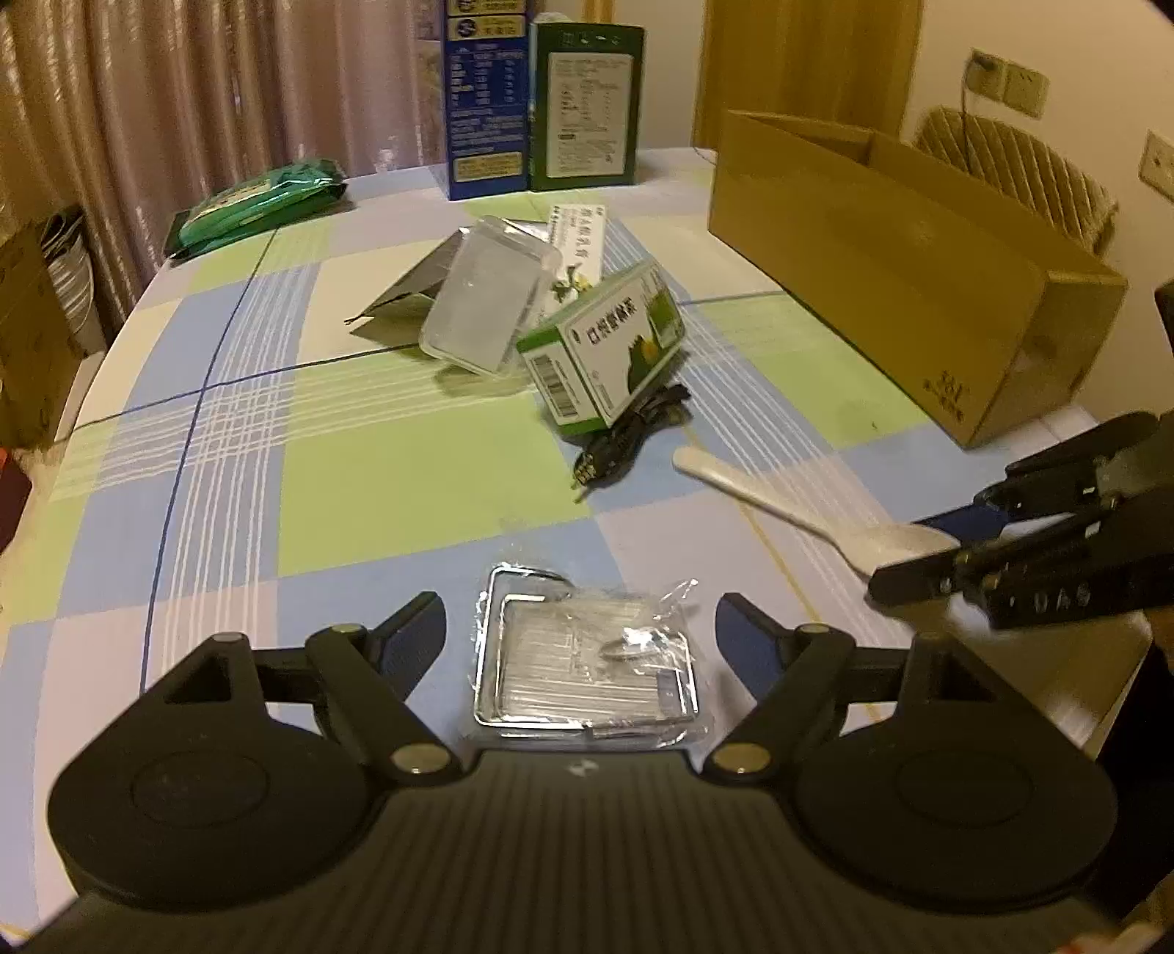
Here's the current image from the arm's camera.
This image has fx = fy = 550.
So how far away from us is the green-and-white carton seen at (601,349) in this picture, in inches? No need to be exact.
Approximately 10 in.

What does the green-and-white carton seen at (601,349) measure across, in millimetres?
Approximately 59 mm.

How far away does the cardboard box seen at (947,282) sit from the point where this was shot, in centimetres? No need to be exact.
Approximately 26 cm.

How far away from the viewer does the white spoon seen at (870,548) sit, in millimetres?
Approximately 230 mm.

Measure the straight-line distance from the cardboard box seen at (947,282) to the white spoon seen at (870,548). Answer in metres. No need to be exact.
Approximately 0.17 m.

